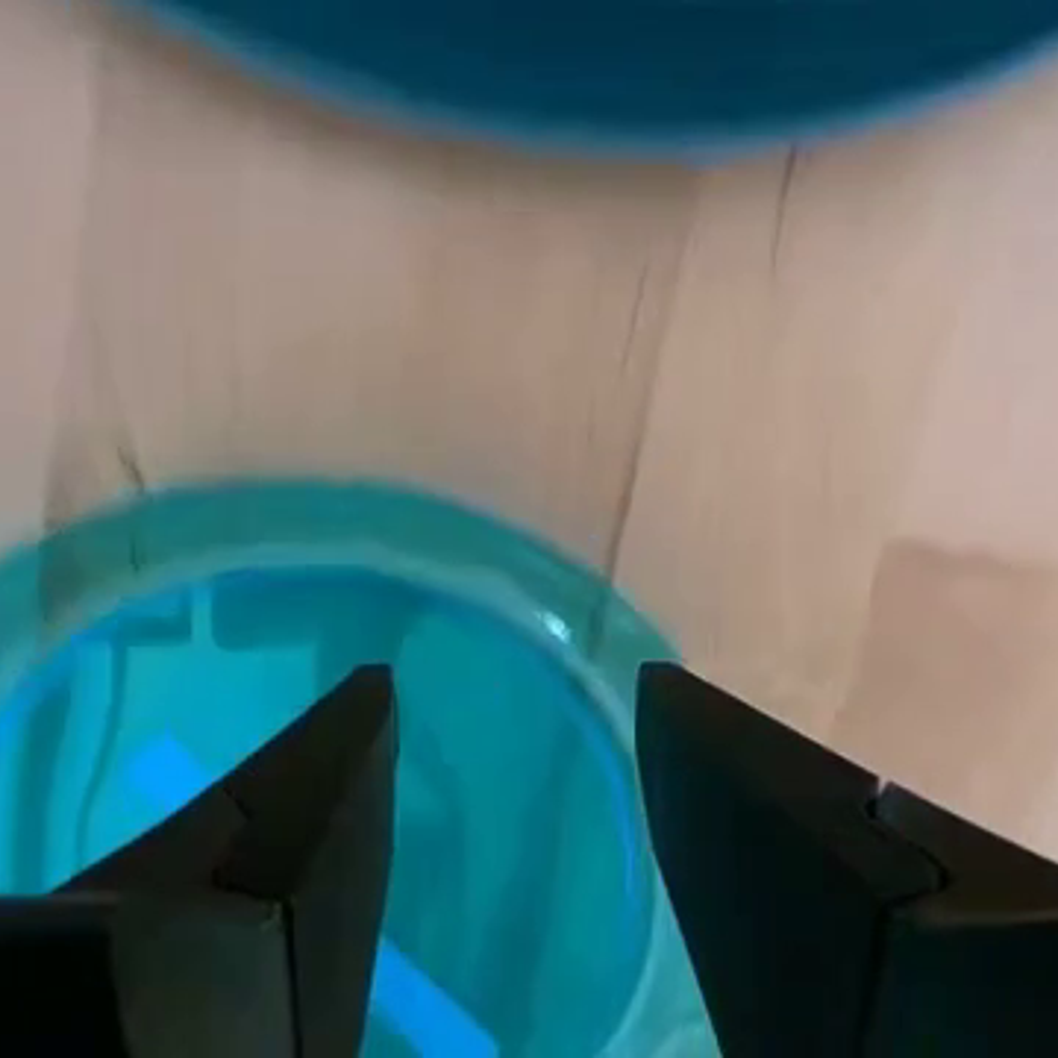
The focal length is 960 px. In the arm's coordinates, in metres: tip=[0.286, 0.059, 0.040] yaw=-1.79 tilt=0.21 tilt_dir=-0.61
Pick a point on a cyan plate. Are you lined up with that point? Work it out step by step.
Cyan plate: at (98, 768)
Spot straight below the gripper: (481, 600)
Offset right in the image ~ -0.063 m
Offset up in the image ~ -0.027 m
Image right, in the arm's axes = (cos(yaw), sin(yaw)) = (cos(-1.79), sin(-1.79)) = (-0.217, -0.976)
Image up, in the arm's axes = (-sin(yaw), cos(yaw)) = (0.976, -0.217)
Move = offset right * image right + offset up * image up = -0.063 * (-0.217, -0.976) + (-0.027) * (0.976, -0.217) = (-0.013, 0.067) m
Target = tip + move = (0.286, 0.059) + (-0.013, 0.067) = (0.273, 0.126) m
Distance to move = sqrt((-0.013)**2 + 0.067**2) = 0.068 m
Lined up (within 0.02 m)? 0.068 >= 0.02, so no
